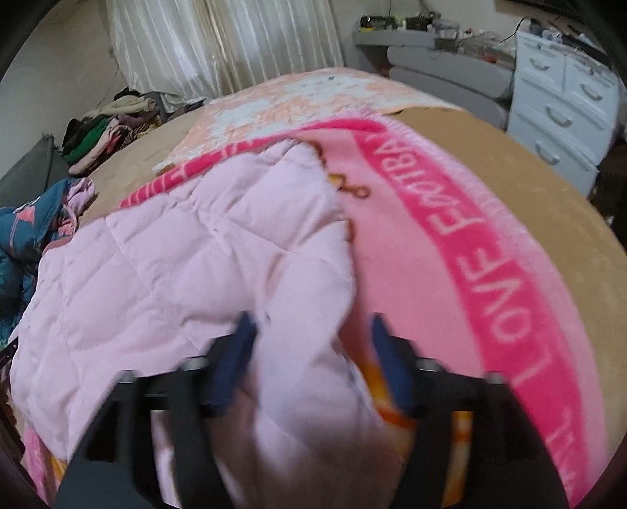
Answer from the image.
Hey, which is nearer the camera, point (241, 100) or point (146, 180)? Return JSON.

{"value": "point (146, 180)"}

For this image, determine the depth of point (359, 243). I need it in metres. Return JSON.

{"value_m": 0.215}

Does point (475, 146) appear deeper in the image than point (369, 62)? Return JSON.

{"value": false}

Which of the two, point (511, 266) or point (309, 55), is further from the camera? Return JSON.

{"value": "point (309, 55)"}

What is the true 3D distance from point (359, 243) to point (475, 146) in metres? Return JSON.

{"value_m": 0.296}

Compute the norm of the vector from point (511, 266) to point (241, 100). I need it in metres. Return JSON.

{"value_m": 1.093}

